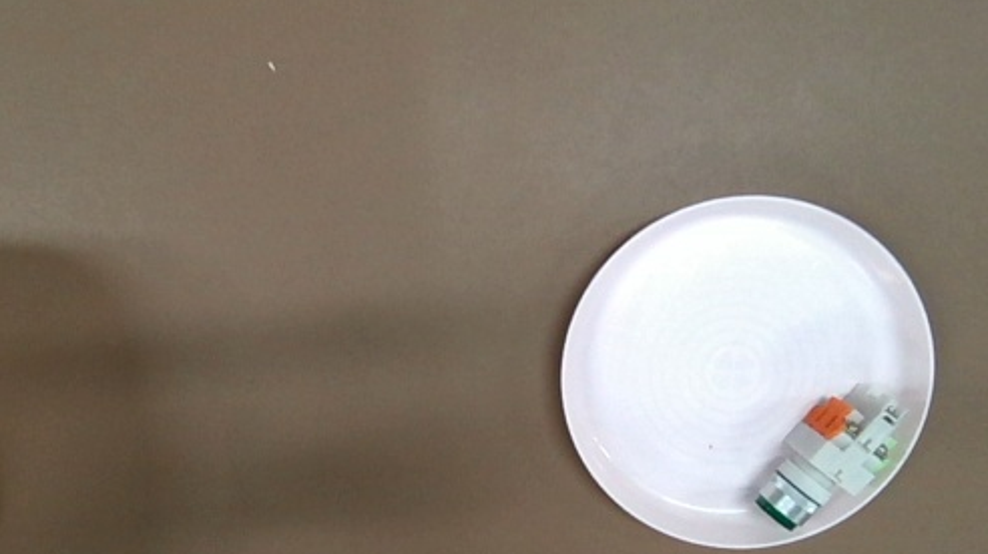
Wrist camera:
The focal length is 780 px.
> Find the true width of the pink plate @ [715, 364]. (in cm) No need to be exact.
19
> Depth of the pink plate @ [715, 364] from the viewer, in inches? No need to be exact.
16
